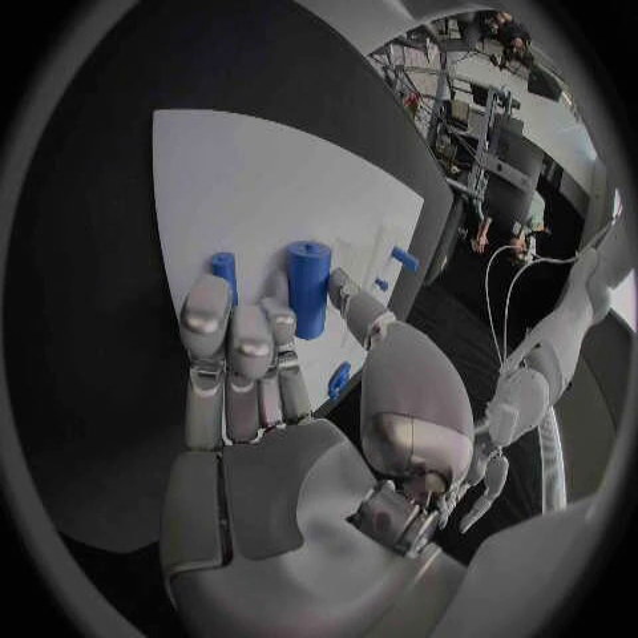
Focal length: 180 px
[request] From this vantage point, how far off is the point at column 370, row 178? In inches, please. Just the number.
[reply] 6.0
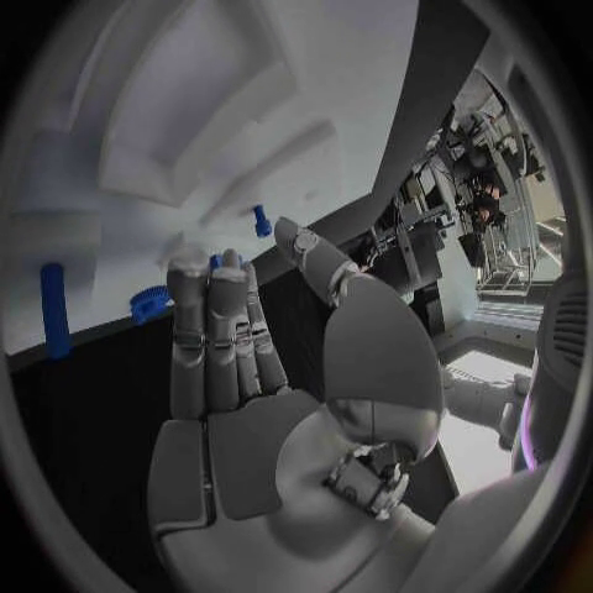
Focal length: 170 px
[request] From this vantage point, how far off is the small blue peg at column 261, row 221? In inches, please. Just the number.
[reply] 5.0
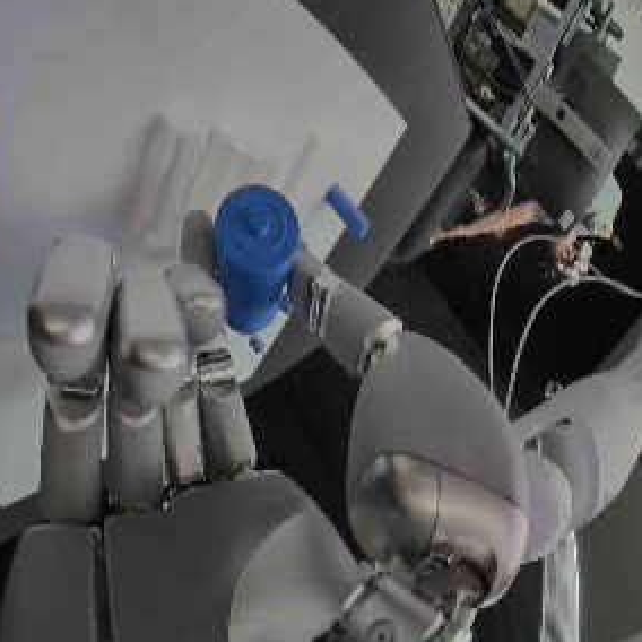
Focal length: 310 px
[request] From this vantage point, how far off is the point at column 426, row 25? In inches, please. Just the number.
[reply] 7.8
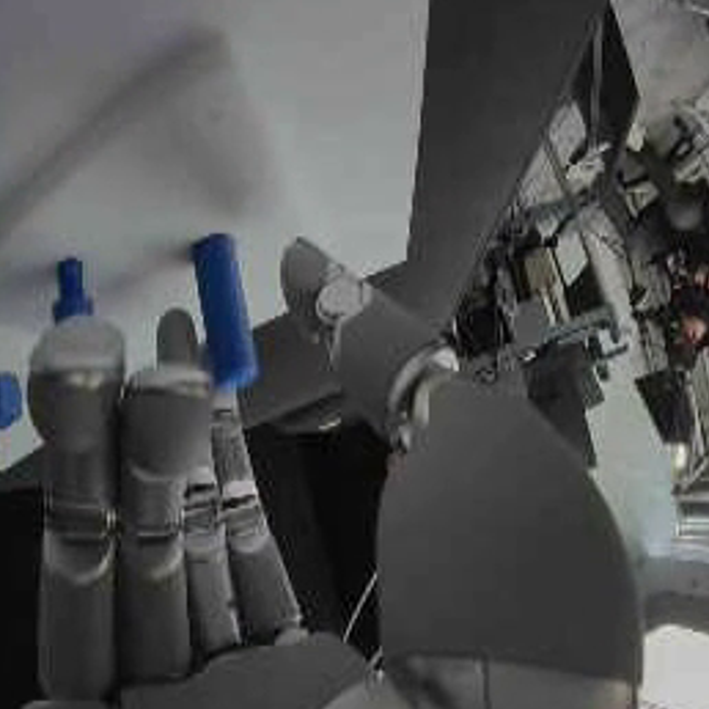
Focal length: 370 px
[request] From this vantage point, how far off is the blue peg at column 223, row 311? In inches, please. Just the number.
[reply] 4.7
